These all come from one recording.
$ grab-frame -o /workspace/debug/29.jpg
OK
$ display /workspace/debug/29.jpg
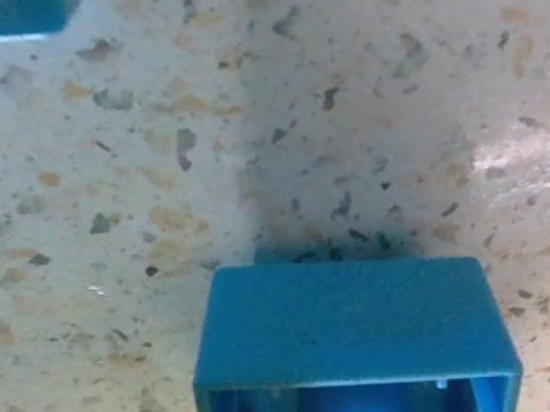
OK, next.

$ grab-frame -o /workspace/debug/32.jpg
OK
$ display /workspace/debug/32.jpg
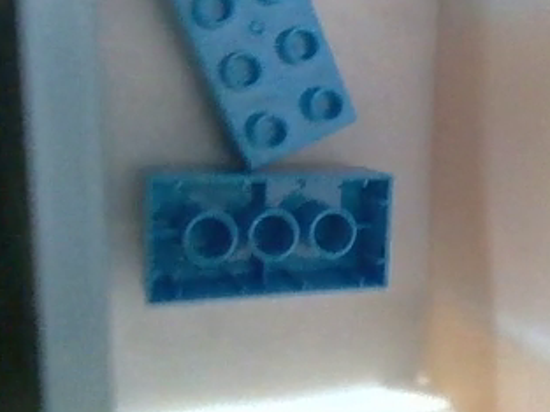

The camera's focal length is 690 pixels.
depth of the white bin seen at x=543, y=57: 6.2 in.
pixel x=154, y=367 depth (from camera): 7.8 in.
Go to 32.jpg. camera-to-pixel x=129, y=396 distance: 7.8 in.
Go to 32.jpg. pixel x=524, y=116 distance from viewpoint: 6.5 in.
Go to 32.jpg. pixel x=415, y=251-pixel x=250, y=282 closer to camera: Pixel x=250, y=282.
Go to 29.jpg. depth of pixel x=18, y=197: 3.1 in.
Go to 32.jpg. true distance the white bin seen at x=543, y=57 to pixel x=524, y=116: 0.6 in.
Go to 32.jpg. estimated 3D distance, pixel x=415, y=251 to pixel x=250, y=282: 2.6 in.
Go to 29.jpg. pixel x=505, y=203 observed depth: 3.4 in.
